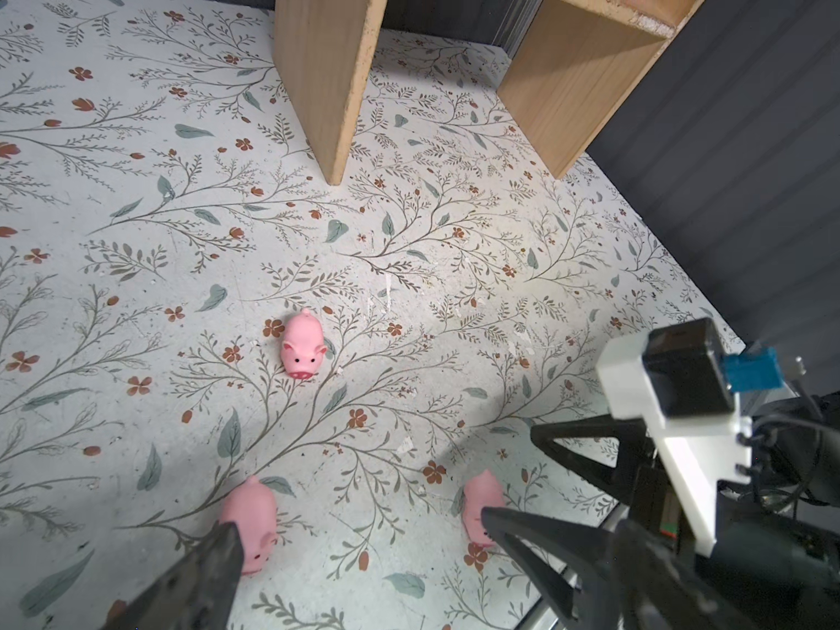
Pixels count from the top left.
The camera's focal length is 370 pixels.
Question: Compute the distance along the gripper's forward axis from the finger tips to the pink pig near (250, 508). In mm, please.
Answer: 91

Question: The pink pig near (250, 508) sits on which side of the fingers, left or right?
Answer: left

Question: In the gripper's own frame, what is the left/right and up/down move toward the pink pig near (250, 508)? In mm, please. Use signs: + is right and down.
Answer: -101, 97

